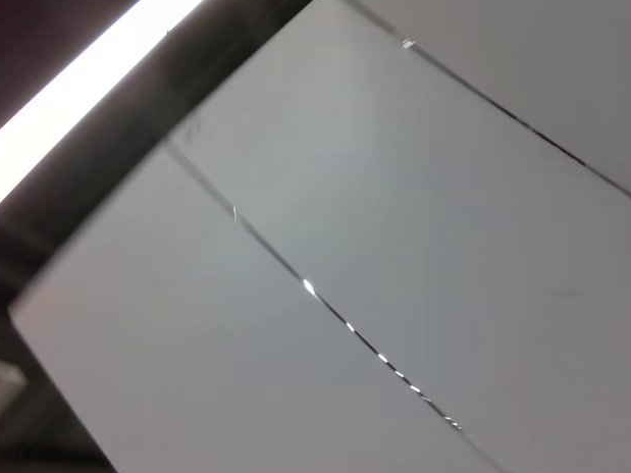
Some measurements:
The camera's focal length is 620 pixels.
Prompt: What's the depth of pixel (170, 374) in this frame?
Response: 94cm

Prompt: For my depth test, please say which of pixel (106, 361) and pixel (347, 467) is the farther object.
Response: pixel (106, 361)

Prompt: How far does the camera sit from pixel (389, 89)?
Response: 103cm

Prompt: How do pixel (291, 83) and pixel (541, 377) compare, which is closer to the camera?
Response: pixel (541, 377)

Prompt: Pixel (84, 264) is how far from the camera?
Response: 105cm

